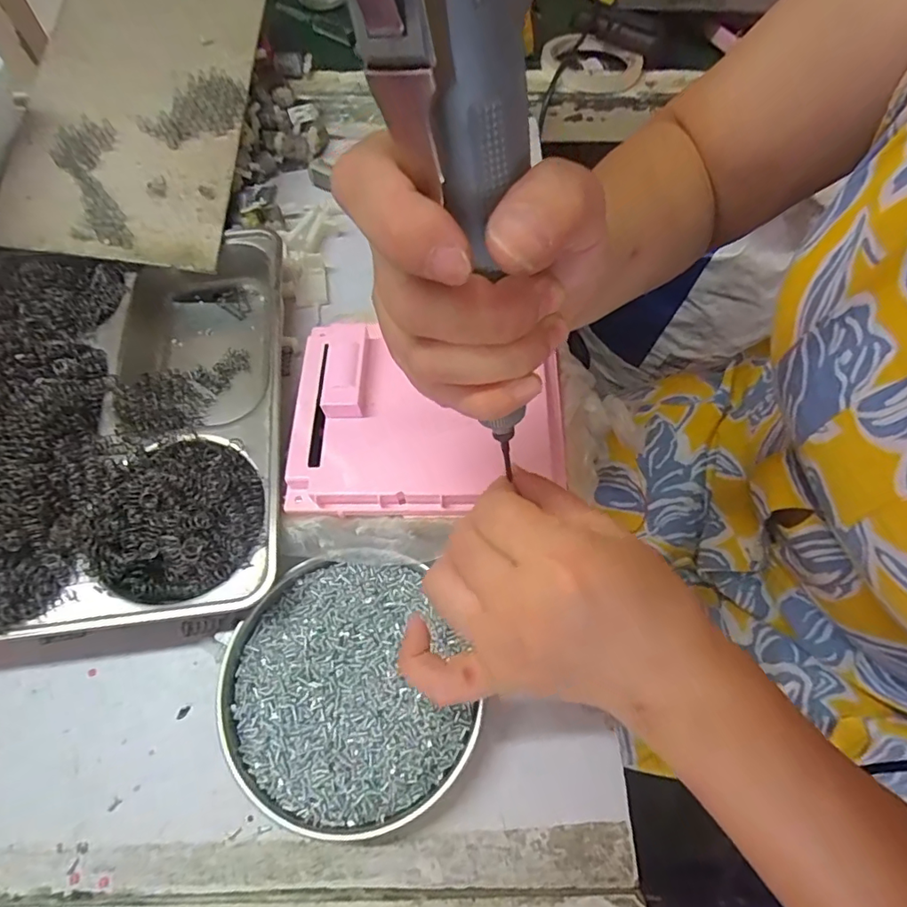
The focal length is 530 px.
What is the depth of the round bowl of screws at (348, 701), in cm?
28.4
